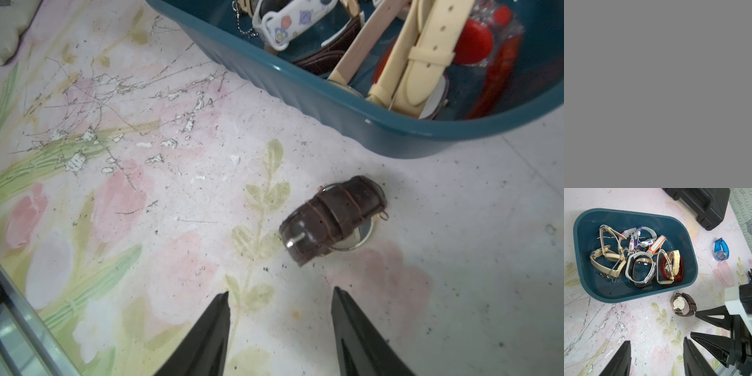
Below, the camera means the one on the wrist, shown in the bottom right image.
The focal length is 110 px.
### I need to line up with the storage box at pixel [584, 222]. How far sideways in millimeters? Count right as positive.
-127

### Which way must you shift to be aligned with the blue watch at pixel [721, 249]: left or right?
right

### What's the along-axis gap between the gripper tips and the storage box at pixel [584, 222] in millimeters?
154

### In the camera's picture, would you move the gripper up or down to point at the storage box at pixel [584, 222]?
up

